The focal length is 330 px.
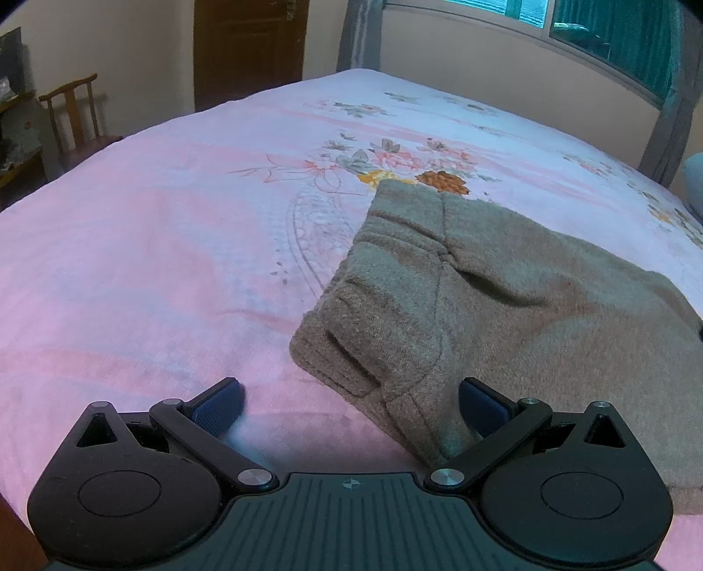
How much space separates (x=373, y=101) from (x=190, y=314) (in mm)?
629

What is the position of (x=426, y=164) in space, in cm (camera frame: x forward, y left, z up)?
(35.8, -8.9, 16.8)

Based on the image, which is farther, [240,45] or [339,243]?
[240,45]

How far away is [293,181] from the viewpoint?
10.84 inches

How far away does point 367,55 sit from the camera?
4.054ft

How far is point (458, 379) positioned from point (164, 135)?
45.3cm

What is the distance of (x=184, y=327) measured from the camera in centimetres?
14.9

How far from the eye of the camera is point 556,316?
166 mm

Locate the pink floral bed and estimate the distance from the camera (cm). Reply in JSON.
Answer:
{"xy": [154, 264], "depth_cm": 17.9}

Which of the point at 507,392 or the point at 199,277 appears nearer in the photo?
the point at 507,392

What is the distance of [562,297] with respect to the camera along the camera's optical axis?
0.557 ft

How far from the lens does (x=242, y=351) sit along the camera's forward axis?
0.145m

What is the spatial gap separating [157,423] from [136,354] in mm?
74

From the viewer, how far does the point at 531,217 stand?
0.980 ft

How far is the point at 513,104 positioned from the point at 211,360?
1.736 metres

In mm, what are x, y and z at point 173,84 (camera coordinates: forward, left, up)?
(1538, 1150, 1431)

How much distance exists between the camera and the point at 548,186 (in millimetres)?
379

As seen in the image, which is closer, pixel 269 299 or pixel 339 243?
pixel 269 299
